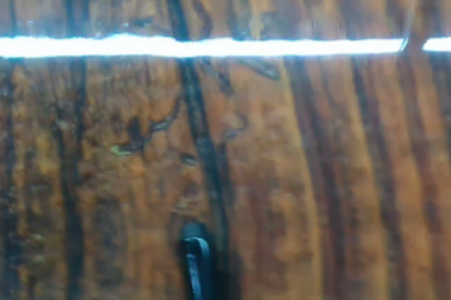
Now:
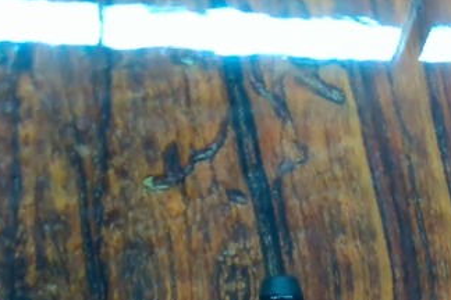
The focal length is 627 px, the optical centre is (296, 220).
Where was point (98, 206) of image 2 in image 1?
[74, 170]
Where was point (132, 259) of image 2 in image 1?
[102, 212]
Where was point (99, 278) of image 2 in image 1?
[75, 228]
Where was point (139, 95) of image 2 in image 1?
[108, 78]
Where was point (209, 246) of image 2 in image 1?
[164, 200]
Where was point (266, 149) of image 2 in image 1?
[212, 119]
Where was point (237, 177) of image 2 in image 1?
[188, 143]
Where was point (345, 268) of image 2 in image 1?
[279, 217]
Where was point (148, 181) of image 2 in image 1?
[114, 148]
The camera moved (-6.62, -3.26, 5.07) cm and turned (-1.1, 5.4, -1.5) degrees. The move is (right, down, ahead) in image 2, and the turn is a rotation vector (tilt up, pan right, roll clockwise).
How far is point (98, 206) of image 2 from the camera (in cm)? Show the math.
Same point in image 1: (74, 170)
Lens distortion: small
Without the rotation = (74, 170) rotated by (1.1, -5.4, 1.5) degrees = (6, 149)
Shift in x = 6 - 98 = -92 px
Pixels from centre = 6 - 296 = -290 px
Depth = (focal length · move right - pixels from centre · move ahead) / shift = (627 · (-6.62) - (-290) · 5.07) / (-92) = (-4150.74 - (-1470.3)) / (-92) = -2680.44 / (-92) = 29.1 cm
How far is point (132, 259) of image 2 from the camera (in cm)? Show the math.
Same point in image 1: (102, 212)
Lens distortion: small
Without the rotation = (102, 212) rotated by (1.1, -5.4, 1.5) degrees = (35, 193)
Shift in x = 35 - 132 = -97 px
Pixels from centre = 35 - 296 = -261 px
Depth = (focal length · move right - pixels from centre · move ahead) / shift = (627 · (-6.62) - (-261) · 5.07) / (-97) = (-4150.74 - (-1323.27)) / (-97) = -2827.47 / (-97) = 29.1 cm
